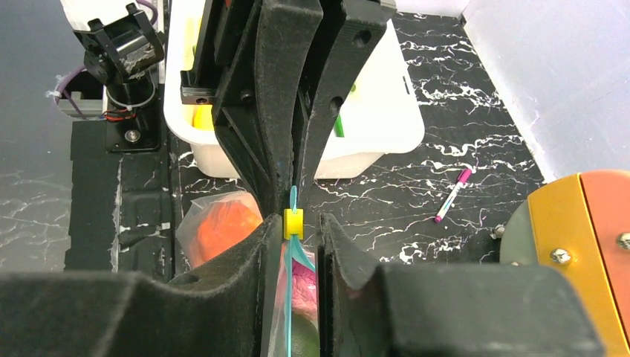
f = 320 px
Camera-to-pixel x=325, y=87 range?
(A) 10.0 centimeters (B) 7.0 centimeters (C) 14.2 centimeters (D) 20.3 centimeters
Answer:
C
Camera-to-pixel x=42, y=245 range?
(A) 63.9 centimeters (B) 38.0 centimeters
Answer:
B
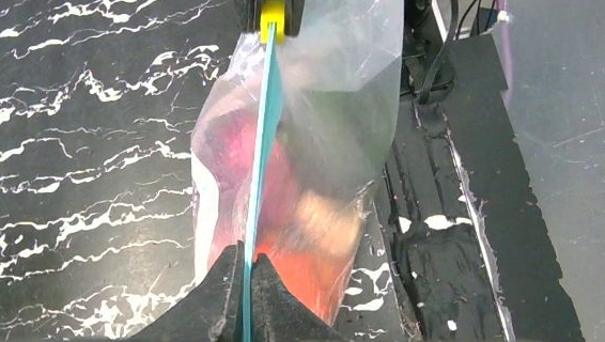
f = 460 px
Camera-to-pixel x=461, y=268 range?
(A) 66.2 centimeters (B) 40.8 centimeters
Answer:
B
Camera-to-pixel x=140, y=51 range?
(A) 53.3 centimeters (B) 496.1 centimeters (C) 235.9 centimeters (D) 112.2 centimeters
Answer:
A
